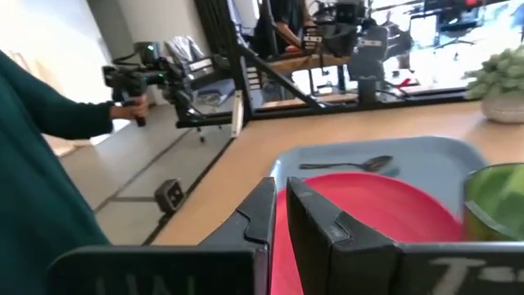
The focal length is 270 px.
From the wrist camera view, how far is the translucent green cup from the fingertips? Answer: 165 mm.
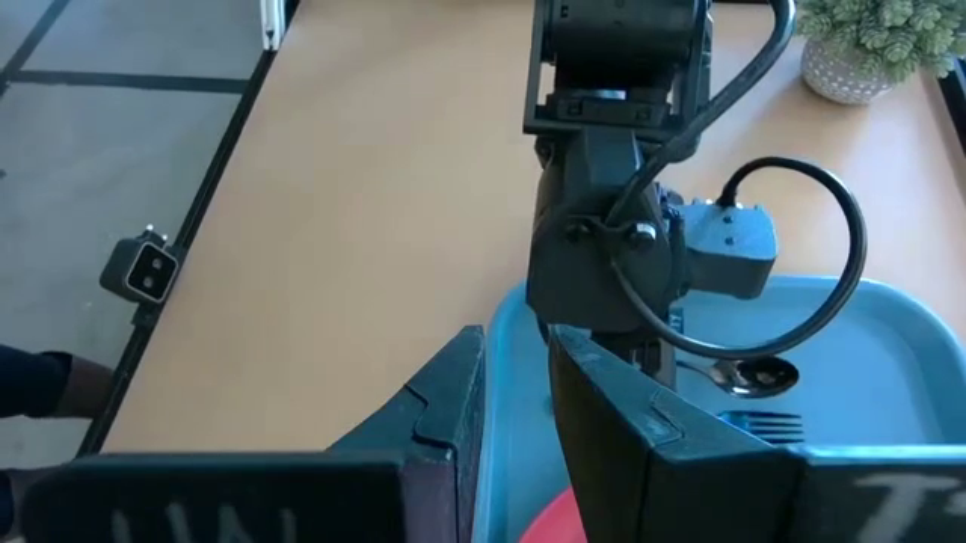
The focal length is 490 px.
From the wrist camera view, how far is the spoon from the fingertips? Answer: 329 mm.
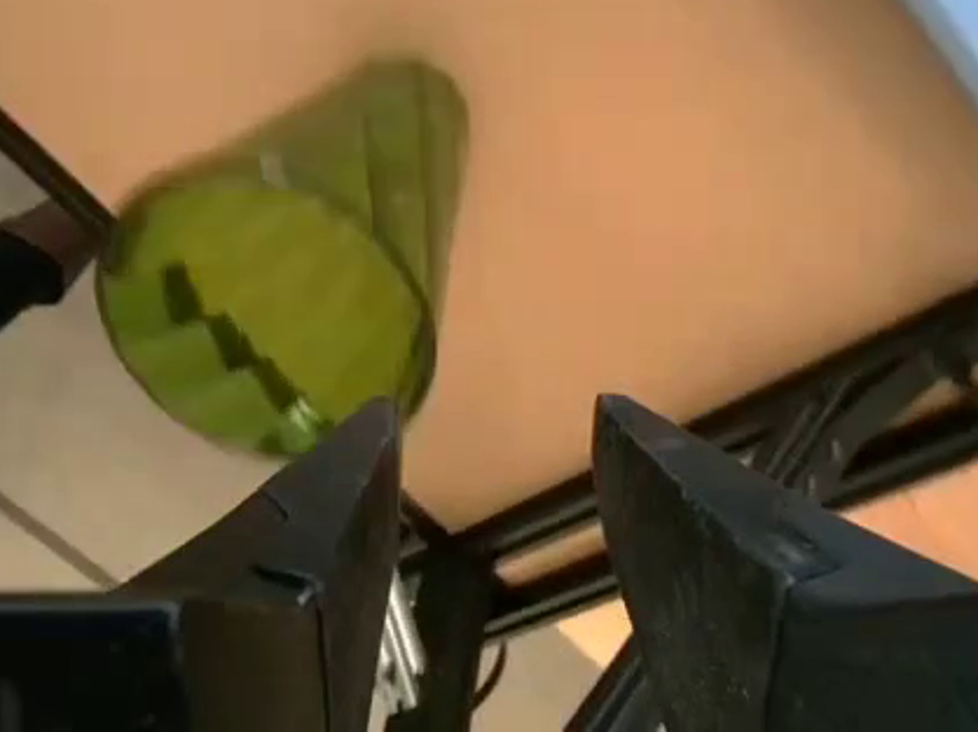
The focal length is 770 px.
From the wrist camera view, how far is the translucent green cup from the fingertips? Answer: 121 mm.
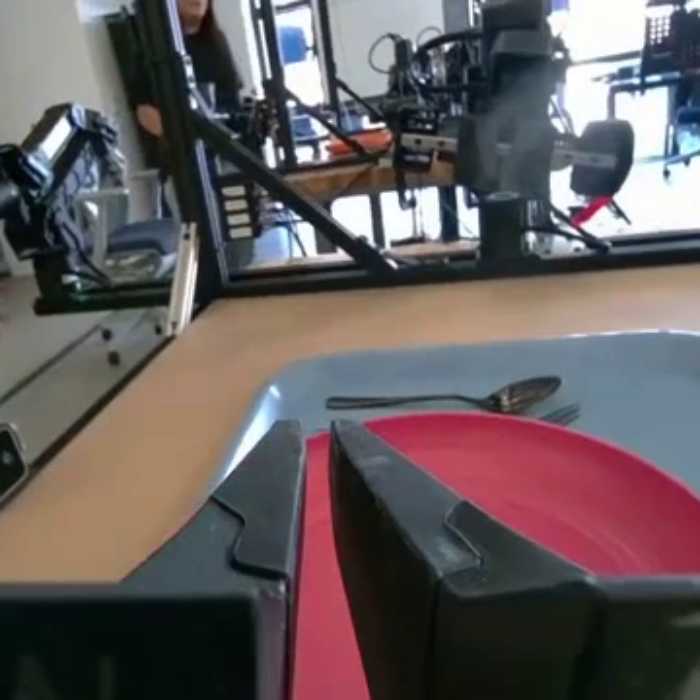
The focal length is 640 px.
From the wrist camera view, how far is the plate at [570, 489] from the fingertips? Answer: 278 mm.
